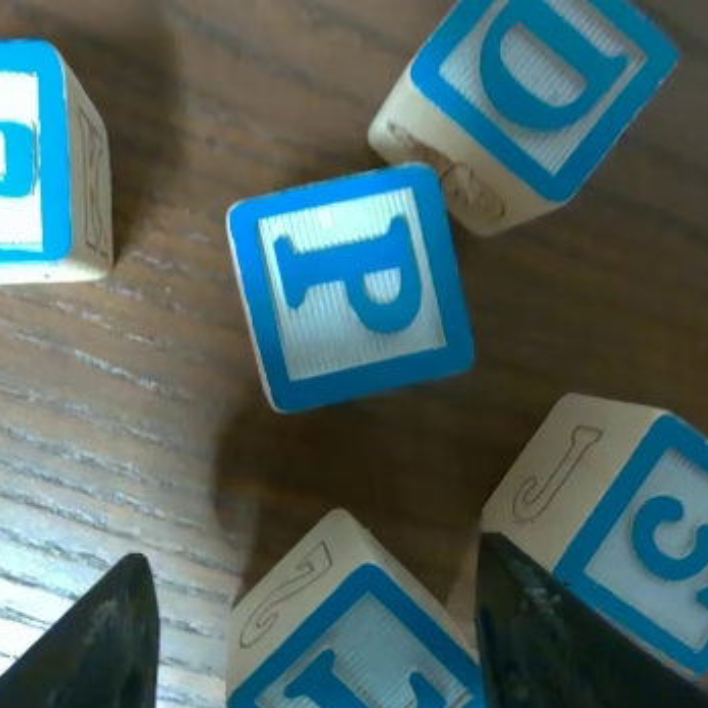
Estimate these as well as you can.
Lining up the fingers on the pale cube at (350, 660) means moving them 0.8 cm right and 0.6 cm down.
